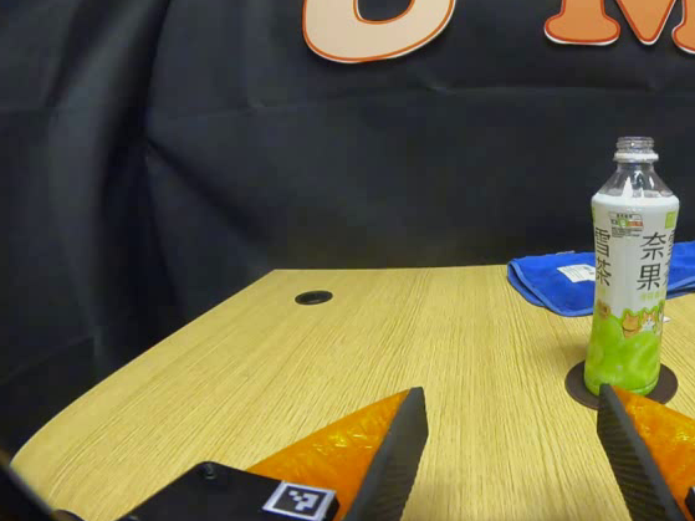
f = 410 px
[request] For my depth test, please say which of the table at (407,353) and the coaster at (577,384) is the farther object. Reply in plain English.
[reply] I think the table.
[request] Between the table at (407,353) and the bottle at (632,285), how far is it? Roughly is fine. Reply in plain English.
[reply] roughly 23 centimeters
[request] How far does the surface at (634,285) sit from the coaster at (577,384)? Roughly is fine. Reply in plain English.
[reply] The distance is about 12 centimeters.
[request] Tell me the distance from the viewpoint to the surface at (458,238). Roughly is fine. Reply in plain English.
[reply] About 59 centimeters.
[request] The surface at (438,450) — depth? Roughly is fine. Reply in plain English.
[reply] Estimated at 24 centimeters.
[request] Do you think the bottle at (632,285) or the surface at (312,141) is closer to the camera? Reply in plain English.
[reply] the bottle at (632,285)
